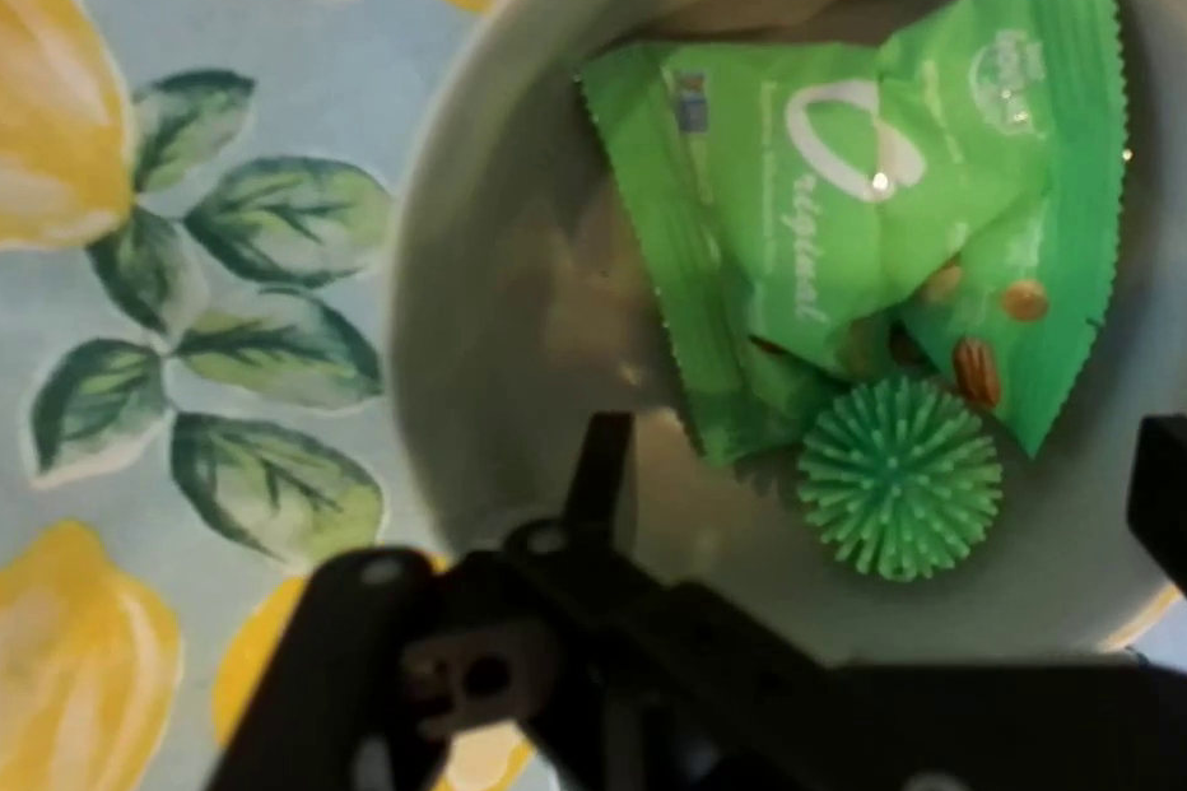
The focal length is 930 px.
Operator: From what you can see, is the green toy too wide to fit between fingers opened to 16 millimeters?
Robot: Yes.
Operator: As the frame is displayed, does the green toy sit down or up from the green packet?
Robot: down
